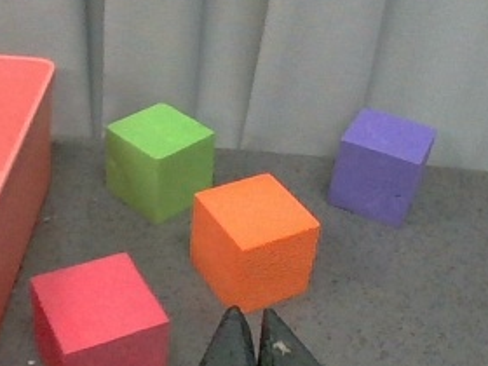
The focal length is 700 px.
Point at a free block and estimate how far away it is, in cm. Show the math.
Location: (253, 239)
Endpoints: (238, 182), (274, 302)
Apparent size = sqrt((274 - 238)**2 + (302 - 182)**2) = 125 px
True size ~ 8.4 cm
Distance from the camera = focal length * true size / apparent size = 700 * 8.4 / 125 = 47.0 cm
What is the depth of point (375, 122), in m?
0.547
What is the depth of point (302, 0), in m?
0.526
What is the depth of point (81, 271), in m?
0.399
